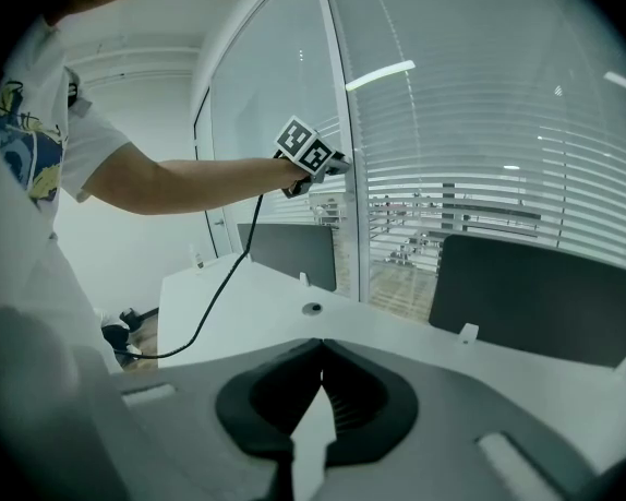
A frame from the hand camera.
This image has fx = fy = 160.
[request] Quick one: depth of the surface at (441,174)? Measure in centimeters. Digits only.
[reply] 27.7
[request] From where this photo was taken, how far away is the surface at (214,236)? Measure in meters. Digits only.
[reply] 1.890
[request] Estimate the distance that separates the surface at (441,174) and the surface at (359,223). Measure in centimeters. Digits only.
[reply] 24.0
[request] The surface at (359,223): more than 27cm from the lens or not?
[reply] yep
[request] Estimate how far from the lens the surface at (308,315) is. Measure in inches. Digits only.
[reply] 18.4
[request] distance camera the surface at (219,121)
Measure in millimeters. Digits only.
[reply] 962
